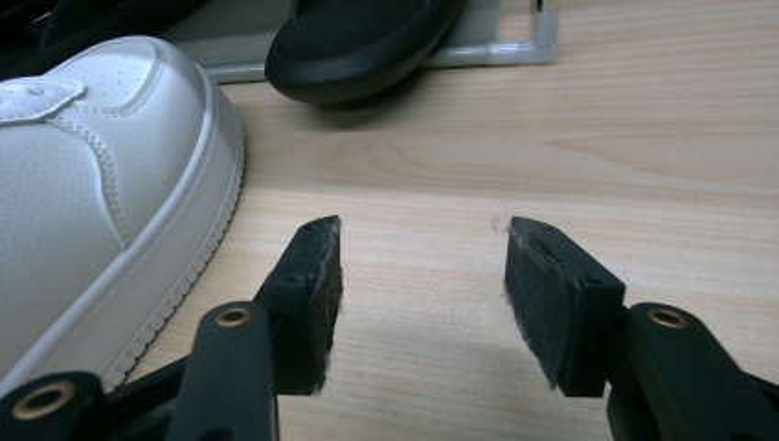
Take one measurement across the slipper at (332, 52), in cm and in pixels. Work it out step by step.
Real span ≈ 7.9 cm
Edge pixels: (269, 52), (429, 52)
Span in pixels = 429 - 269 = 160 px
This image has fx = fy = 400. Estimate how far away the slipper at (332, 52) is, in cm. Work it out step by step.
Distance = focal length * real span / span in pixels = 400 * 7.9 / 160 = 19.8 cm
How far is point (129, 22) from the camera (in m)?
0.33
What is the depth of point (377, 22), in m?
0.20
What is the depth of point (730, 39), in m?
0.20
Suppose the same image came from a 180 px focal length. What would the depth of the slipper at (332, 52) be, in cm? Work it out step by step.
Distance = focal length * real span / span in pixels = 180 * 7.9 / 160 = 8.9 cm
